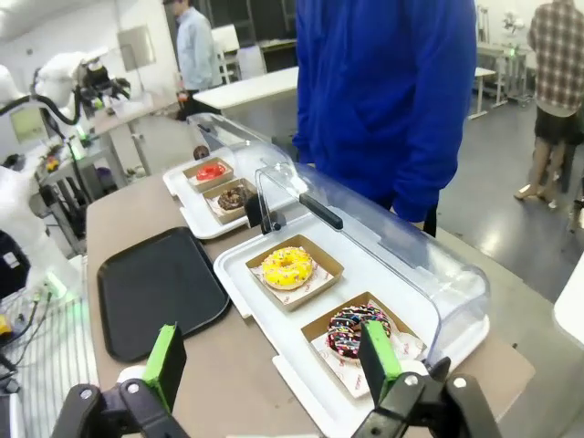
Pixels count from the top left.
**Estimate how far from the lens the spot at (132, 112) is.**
78.6 inches from the camera.

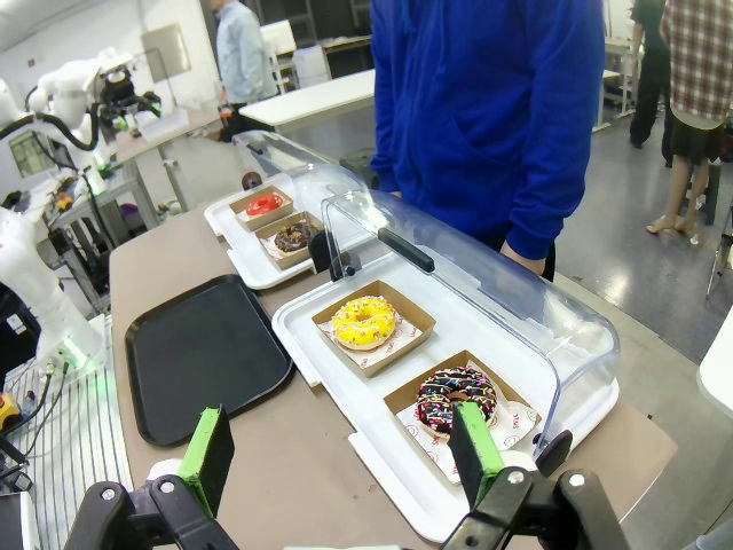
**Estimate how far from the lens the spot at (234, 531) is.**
15.8 inches from the camera.

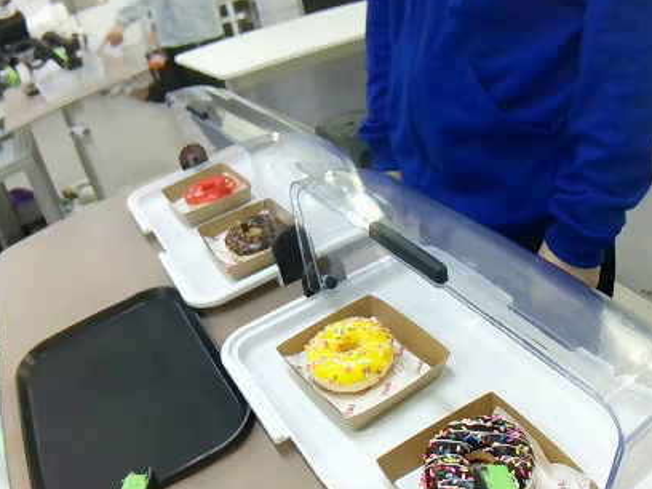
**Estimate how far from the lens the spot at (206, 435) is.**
22.4 inches from the camera.

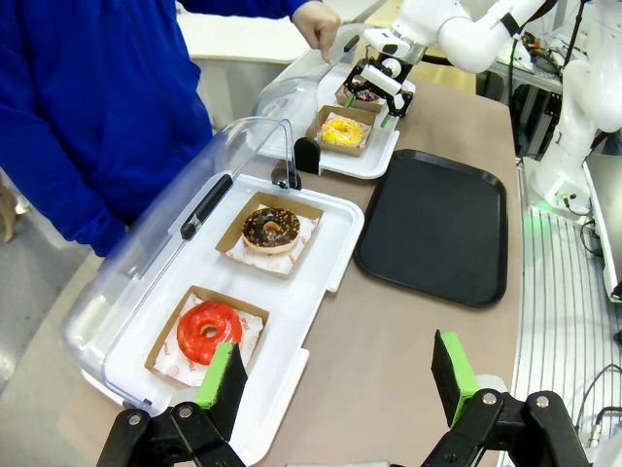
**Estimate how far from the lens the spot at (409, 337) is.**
18.9 inches from the camera.

